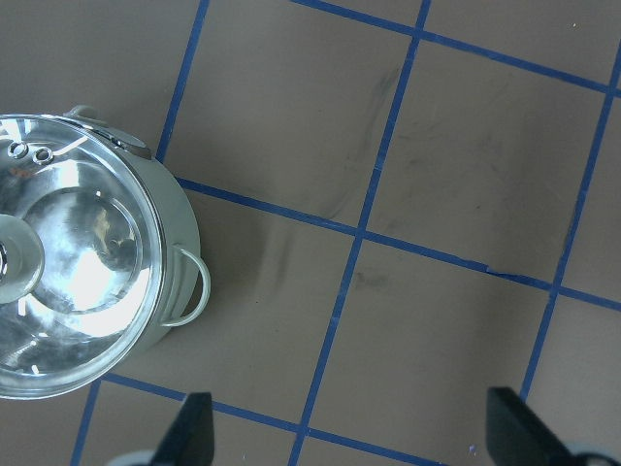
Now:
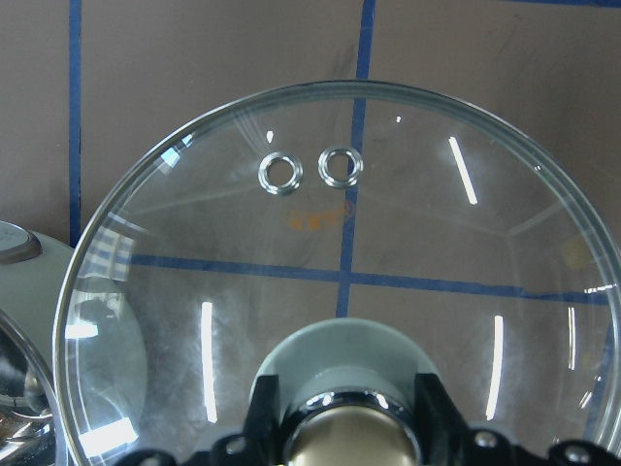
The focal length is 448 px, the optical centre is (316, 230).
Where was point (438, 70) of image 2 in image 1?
[452, 98]
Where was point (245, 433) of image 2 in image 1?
on the gripper
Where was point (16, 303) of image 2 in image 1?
[144, 177]
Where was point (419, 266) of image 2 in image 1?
[416, 235]
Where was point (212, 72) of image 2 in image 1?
[295, 64]
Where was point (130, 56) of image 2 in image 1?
[237, 40]
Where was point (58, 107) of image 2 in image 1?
[173, 63]
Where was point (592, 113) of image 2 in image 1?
[550, 149]
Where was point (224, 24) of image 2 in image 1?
[311, 34]
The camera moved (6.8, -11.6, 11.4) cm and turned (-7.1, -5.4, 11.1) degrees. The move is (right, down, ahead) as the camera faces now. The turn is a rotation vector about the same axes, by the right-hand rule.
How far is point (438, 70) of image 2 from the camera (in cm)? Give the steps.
Match in image 1: (452, 98)
Lens distortion: small
Corrected for the turn = (452, 98) rotated by (7.1, 5.4, -11.1) degrees = (471, -1)
Shift in y = -1 − 70 = -71 px
Pixels from centre = -1 − 230 = -231 px
Depth = (focal length × move down − pixels from centre × move ahead) ÷ shift = (448 × (-11.6) − (-231) × 11.4) ÷ (-71) = (-5196.8 − (-2633.4)) ÷ (-71) = -2563.4 ÷ (-71) = 36.1 cm
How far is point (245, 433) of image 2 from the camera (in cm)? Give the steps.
Match in image 1: it moves with the camera, so can't triangulate
Estimated depth ≈ 11.7 cm
